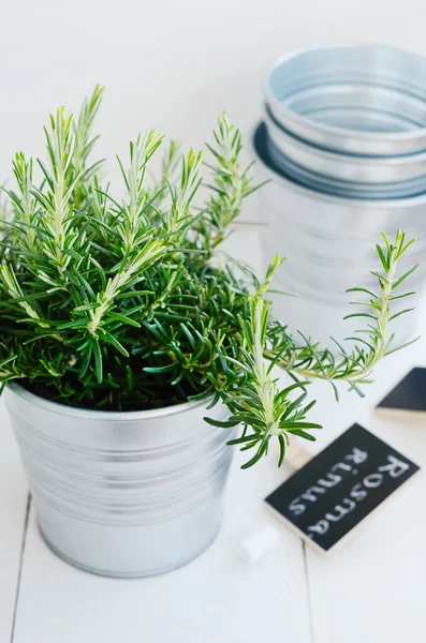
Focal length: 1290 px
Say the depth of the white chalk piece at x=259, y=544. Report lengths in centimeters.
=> 74.1cm or so.
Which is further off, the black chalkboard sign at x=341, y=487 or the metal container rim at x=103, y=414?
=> The black chalkboard sign is further away.
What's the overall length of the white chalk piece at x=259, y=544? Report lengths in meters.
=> Estimated 0.026m.
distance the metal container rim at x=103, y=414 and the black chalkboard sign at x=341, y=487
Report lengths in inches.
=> Straight line: 8.2in.
